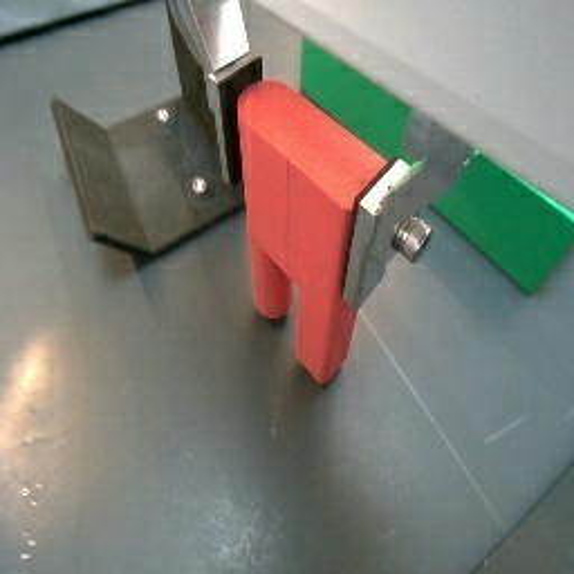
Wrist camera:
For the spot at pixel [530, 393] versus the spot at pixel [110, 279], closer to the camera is the spot at pixel [530, 393].
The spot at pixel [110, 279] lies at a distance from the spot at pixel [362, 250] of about 0.18 m.
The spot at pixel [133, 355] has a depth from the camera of 0.21 m.
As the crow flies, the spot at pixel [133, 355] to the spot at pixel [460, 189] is 0.22 m.
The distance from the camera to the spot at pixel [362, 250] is 0.11 m.
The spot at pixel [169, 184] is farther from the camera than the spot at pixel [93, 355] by 0.05 m.
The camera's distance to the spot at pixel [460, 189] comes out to 0.23 m.
